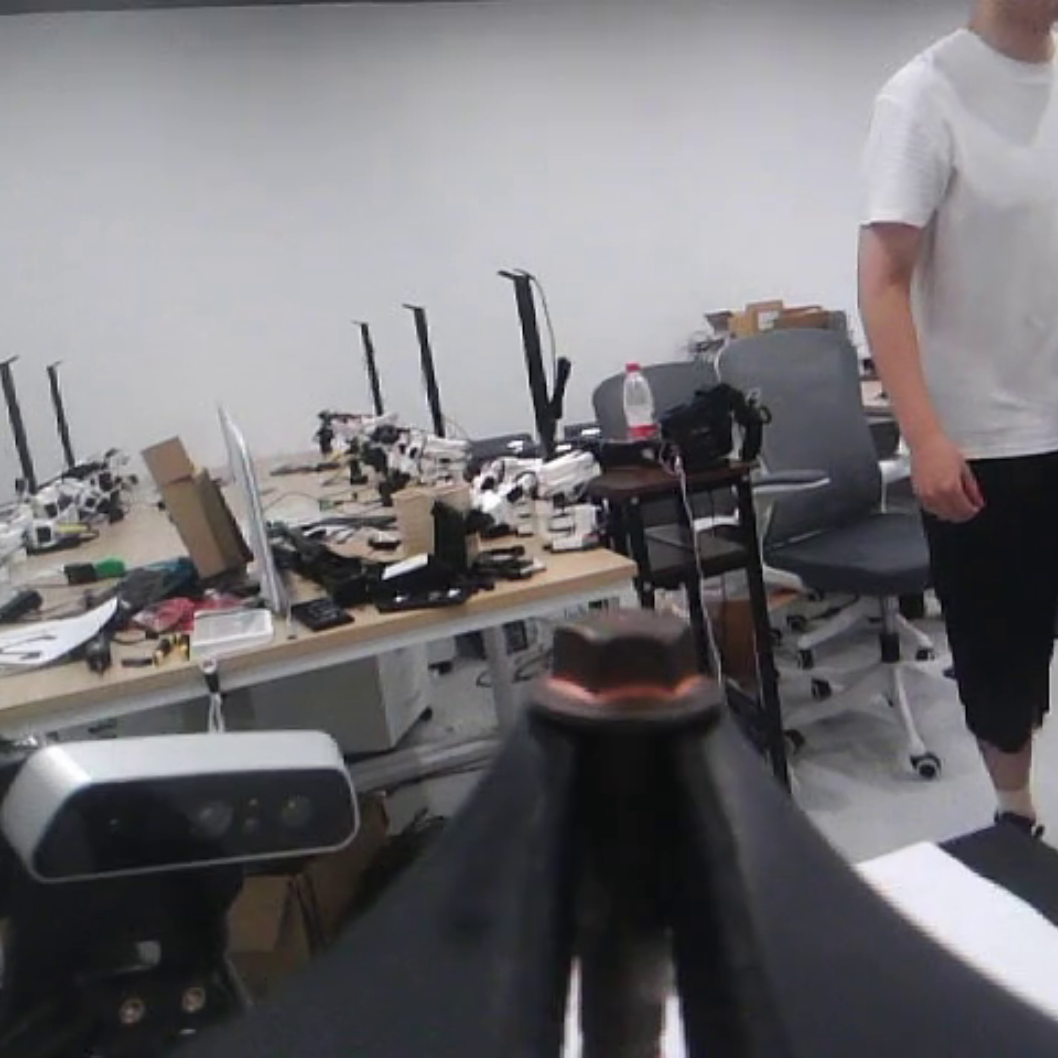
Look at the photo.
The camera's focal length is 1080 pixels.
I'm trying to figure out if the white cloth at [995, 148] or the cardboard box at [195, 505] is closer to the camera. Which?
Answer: The white cloth.
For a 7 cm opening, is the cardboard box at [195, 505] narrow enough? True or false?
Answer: False.
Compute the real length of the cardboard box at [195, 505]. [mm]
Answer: 195 mm.
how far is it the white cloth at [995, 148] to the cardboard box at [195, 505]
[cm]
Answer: 158.7 cm.
